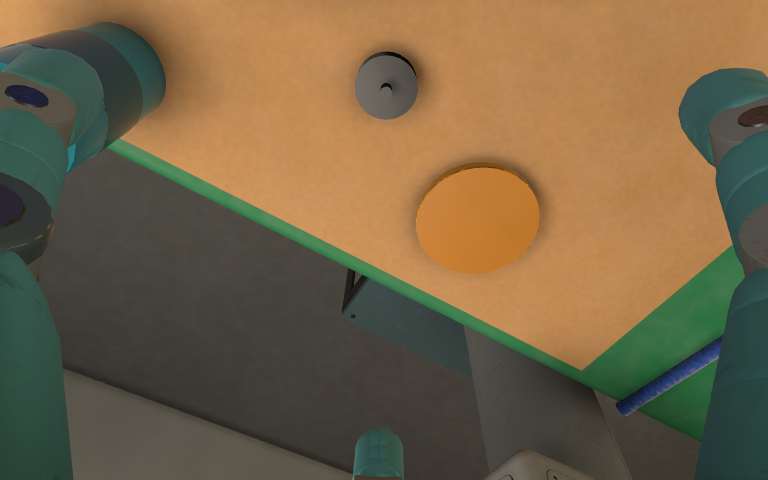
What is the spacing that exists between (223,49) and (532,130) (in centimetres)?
23.2

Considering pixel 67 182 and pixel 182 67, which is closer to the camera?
pixel 182 67

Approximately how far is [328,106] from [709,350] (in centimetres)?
43.3

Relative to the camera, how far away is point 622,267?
430 millimetres

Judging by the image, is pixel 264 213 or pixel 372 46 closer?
pixel 372 46

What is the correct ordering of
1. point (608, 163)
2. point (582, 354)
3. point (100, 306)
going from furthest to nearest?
point (100, 306)
point (582, 354)
point (608, 163)

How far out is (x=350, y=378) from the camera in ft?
5.102

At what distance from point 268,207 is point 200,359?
128.4 cm

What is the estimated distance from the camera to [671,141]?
367mm

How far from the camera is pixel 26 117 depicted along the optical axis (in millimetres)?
103

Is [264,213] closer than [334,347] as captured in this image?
Yes

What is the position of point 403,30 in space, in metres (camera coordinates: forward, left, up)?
(0.329, -0.013, 0.143)

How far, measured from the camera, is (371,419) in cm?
166.2

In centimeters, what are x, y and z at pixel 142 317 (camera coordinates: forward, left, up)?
(143.4, 71.9, -23.1)

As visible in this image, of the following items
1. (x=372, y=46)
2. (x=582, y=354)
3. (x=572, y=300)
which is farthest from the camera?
(x=582, y=354)

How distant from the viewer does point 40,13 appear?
0.328m

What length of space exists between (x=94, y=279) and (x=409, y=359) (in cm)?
94.6

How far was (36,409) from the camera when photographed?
0.209ft

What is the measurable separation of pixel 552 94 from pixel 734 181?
0.889ft

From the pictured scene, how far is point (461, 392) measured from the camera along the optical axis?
158.0 cm

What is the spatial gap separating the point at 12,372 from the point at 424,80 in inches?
12.65

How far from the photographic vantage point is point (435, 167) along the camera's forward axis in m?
0.382

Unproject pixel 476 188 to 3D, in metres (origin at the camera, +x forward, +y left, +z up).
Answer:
(0.377, -0.072, 0.040)
